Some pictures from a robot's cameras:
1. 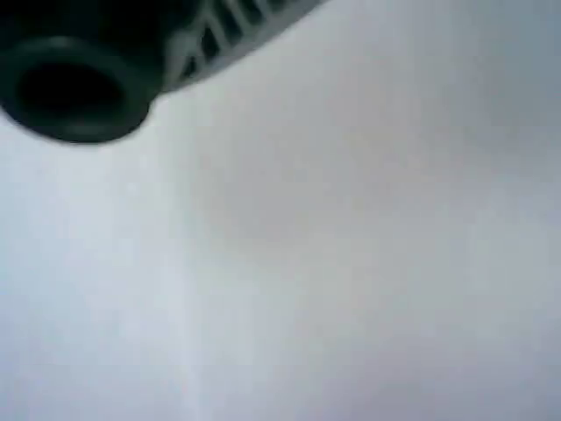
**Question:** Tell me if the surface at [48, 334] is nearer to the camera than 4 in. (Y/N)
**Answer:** N

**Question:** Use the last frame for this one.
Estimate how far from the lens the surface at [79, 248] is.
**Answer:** Approximately 9.6 in

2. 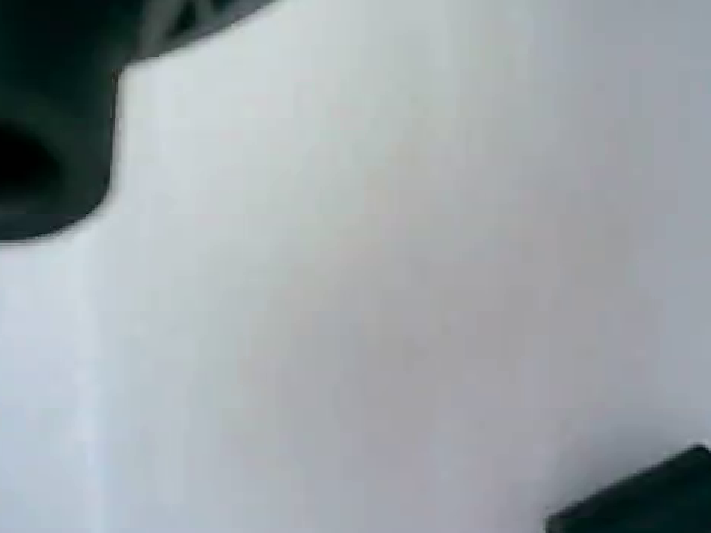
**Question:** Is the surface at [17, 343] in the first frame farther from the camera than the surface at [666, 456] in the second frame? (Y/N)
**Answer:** N

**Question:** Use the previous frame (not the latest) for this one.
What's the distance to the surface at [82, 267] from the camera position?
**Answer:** Approximately 9.5 in

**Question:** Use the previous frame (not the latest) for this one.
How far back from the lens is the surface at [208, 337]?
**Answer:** Approximately 9.0 in

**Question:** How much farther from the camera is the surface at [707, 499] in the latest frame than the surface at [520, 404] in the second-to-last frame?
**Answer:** 1.8 in

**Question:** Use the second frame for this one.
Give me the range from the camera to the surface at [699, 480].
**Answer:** Approximately 10.3 in

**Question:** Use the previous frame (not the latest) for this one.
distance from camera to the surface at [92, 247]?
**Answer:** Approximately 9.6 in

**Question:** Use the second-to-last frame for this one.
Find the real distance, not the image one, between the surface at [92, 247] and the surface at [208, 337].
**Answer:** Approximately 3.5 in

